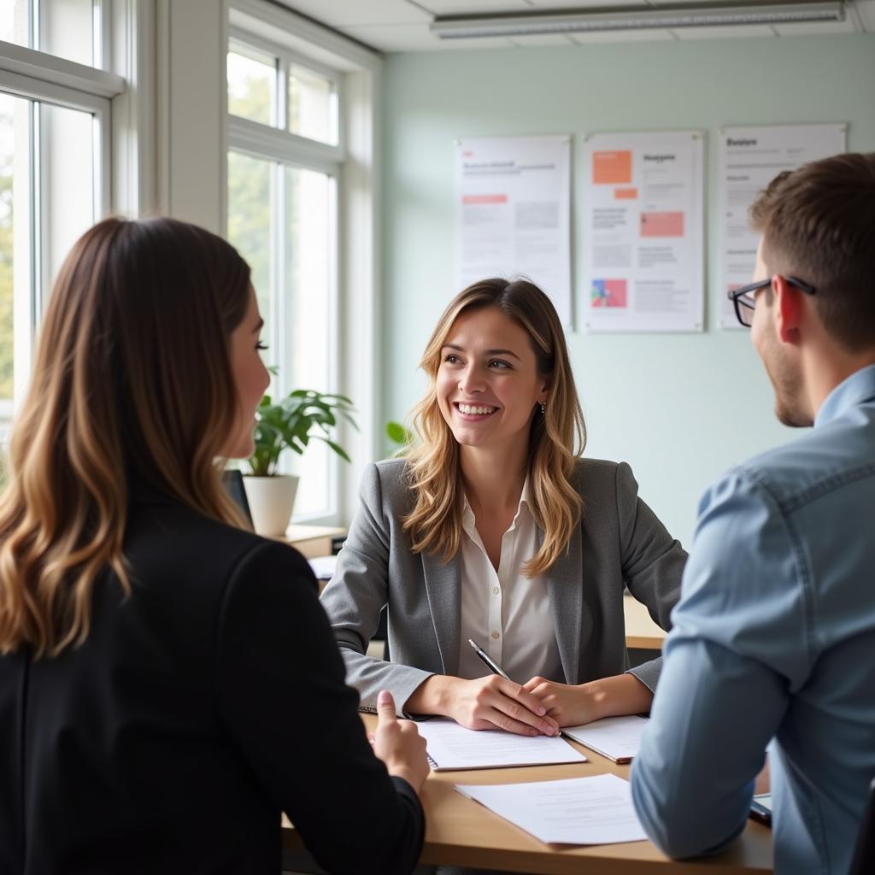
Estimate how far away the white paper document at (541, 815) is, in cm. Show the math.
Edge pixels: (465, 797), (629, 783)
Physical size ≈ 20.9 cm
Size in the image = √((629 − 465)² + (797 − 783)²) = 165 px
Focal length ≈ 1160 px
Distance = focal length × physical size ÷ size in the image = 1160 × 20.9 ÷ 165 = 146.9 cm
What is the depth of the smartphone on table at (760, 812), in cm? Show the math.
Edge pixels: (767, 793), (767, 827)
Physical size ≈ 4.2 cm
Size in the image = 827 − 793 = 34 px
Distance = focal length × physical size ÷ size in the image = 1160 × 4.2 ÷ 34 = 143.3 cm
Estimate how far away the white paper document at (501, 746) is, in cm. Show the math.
Edge pixels: (428, 757), (586, 757)
Physical size ≈ 23.2 cm
Size in the image = 586 − 428 = 158 px
Distance = focal length × physical size ÷ size in the image = 1160 × 23.2 ÷ 158 = 170.3 cm
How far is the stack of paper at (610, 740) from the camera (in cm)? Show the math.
Edge pixels: (561, 733), (642, 733)
Physical size ≈ 12.5 cm
Size in the image = 642 − 561 = 81 px
Distance = focal length × physical size ÷ size in the image = 1160 × 12.5 ÷ 81 = 179.0 cm
